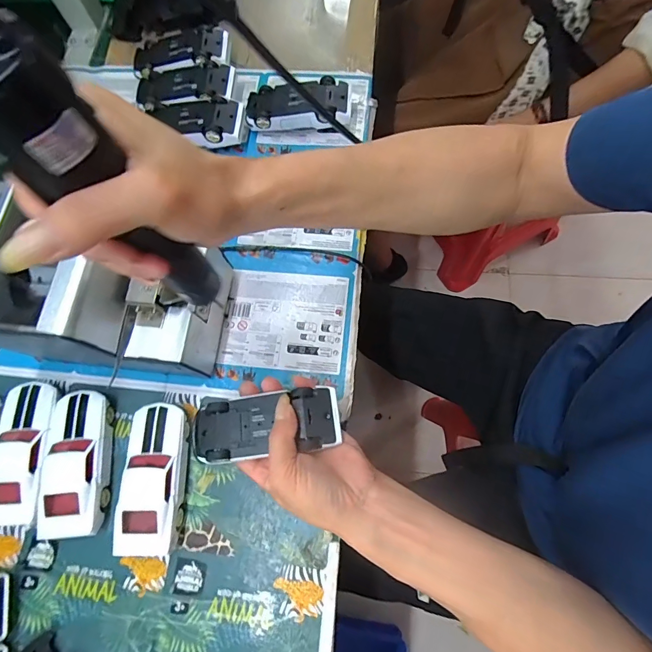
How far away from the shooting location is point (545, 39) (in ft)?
1.942

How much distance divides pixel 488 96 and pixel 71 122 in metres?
0.709

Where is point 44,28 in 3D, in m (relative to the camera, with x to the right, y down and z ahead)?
(-0.401, -0.424, 0.549)

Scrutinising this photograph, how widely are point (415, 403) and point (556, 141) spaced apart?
2.977 ft

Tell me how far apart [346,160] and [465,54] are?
601mm

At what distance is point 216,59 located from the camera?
18.92 inches

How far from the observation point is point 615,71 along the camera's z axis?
51.4 centimetres

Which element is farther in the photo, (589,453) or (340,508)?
(589,453)

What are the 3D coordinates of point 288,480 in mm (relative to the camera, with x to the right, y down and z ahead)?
(-28, 116, 288)

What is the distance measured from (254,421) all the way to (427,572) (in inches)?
7.02

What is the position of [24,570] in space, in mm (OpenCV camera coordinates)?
(-280, 228, 358)

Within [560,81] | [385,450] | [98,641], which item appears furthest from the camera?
[385,450]

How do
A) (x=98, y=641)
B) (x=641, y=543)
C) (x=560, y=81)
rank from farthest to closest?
(x=560, y=81)
(x=98, y=641)
(x=641, y=543)

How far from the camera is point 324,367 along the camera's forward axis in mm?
397

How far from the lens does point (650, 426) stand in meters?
0.283

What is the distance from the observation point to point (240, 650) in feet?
1.087

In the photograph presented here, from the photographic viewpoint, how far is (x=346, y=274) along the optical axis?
0.426 metres

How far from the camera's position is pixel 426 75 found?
715 mm

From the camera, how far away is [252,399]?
1.113 feet

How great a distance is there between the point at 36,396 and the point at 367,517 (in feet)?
1.133

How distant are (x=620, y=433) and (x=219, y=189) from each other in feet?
1.164

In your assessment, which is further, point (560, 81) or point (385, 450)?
point (385, 450)

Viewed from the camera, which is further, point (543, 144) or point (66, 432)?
point (66, 432)
